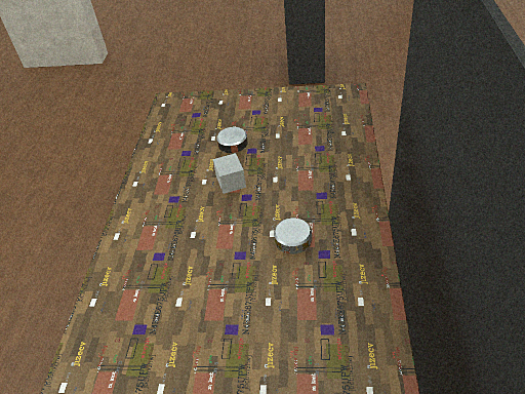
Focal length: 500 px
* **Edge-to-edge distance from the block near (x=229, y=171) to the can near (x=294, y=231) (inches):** 7.1
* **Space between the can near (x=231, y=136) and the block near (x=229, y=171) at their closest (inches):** 2.8
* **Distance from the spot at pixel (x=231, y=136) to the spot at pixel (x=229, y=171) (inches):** 7.0
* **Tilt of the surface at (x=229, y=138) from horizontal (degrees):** 1
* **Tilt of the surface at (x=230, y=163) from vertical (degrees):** 90
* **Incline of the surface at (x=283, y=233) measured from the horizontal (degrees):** 0
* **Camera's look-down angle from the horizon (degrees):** 43
